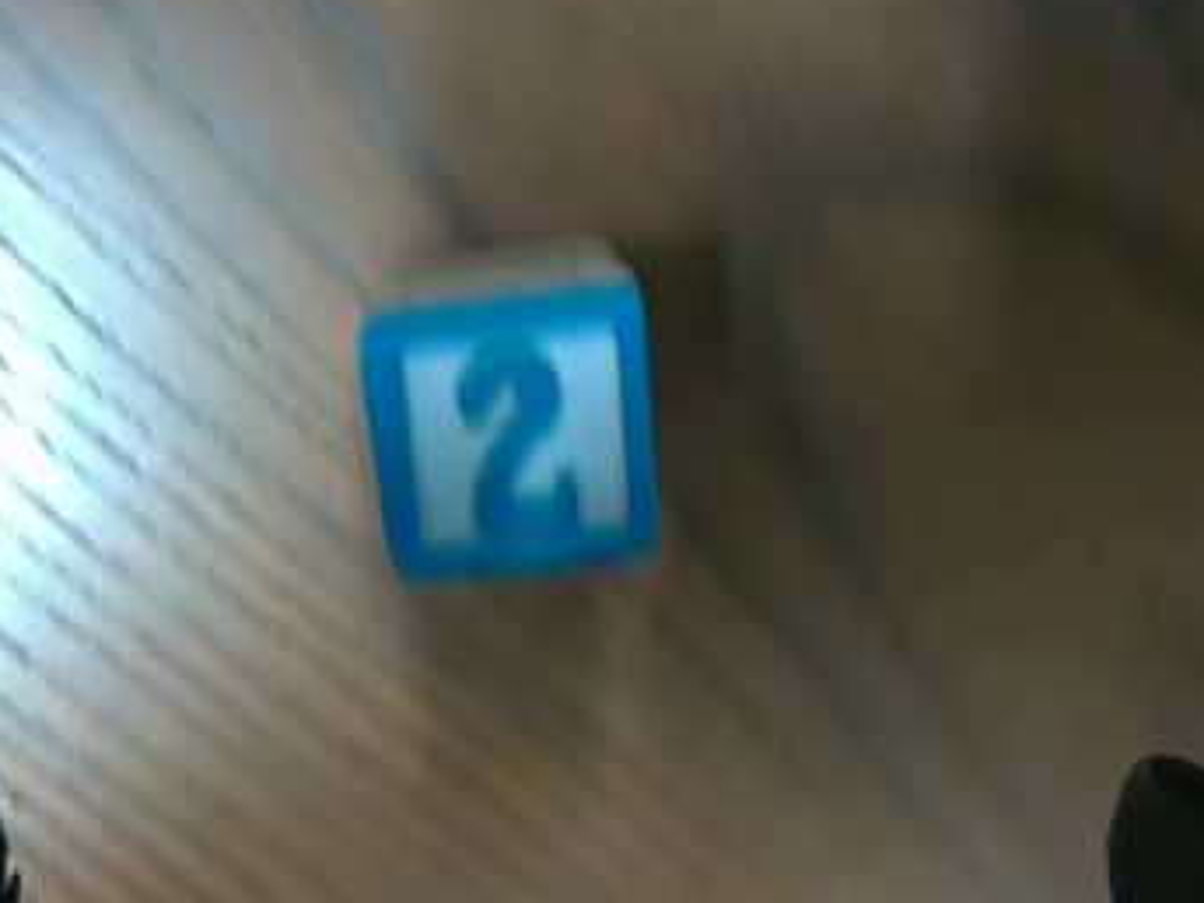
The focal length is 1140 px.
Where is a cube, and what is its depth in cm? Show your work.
Location: (498, 355)
Edges: (368, 428), (650, 399)
Size in pixels = sqrt((650 - 368)**2 + (428 - 399)**2) = 283 px
Physical size ~ 3.0 cm
Distance from the camera = focal length * physical size / size in pixels = 1140 * 3.0 / 283 = 12.1 cm
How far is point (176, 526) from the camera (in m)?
0.155
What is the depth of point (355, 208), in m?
0.144
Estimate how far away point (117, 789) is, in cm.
16.5
